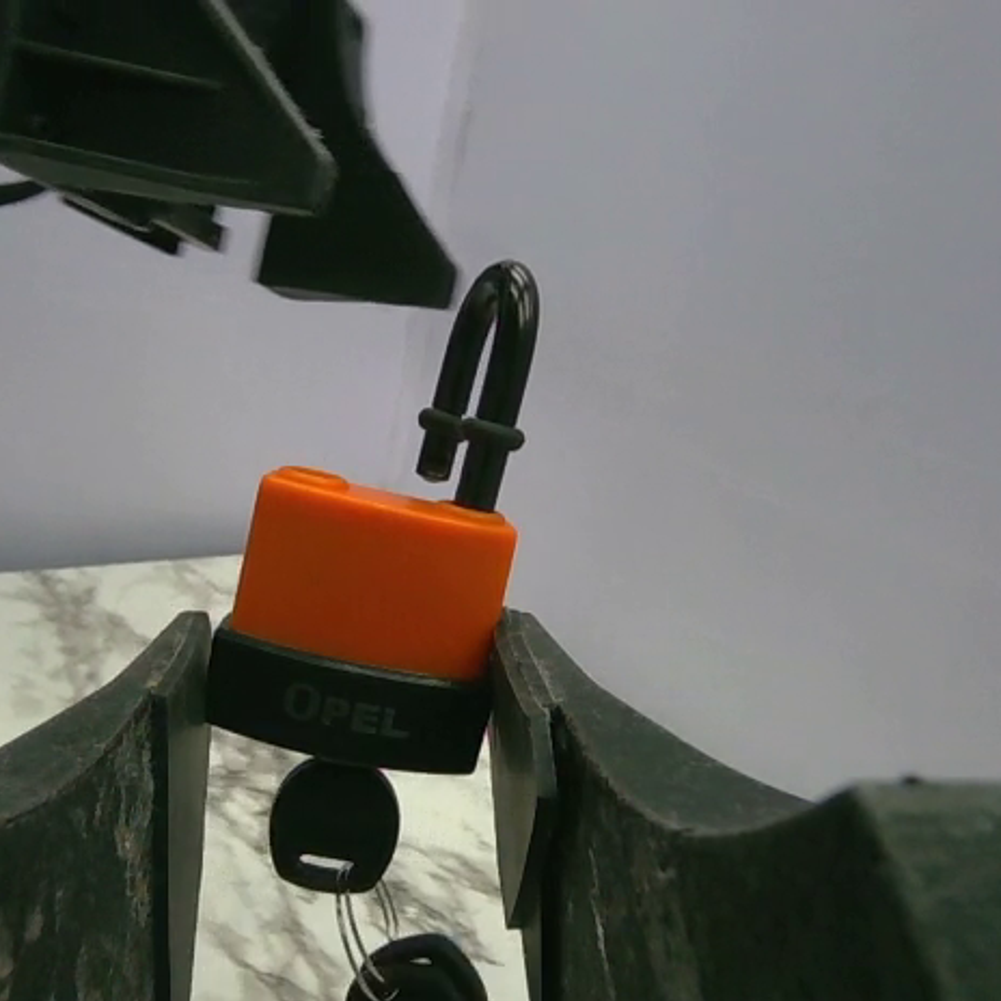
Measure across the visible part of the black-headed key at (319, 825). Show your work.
True size: about 2.2 cm
Endpoints: (269, 818), (397, 838)
Apparent size = sqrt((397 - 269)^2 + (838 - 818)^2) = 130 px
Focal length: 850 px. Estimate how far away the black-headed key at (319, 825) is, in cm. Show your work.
Depth = focal length * true size / apparent size = 850 * 2.2 / 130 = 14.4 cm
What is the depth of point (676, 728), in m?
0.733
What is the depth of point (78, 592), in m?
0.729
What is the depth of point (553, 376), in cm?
81.6
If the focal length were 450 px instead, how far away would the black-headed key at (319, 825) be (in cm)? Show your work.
Depth = focal length * true size / apparent size = 450 * 2.2 / 130 = 7.6 cm
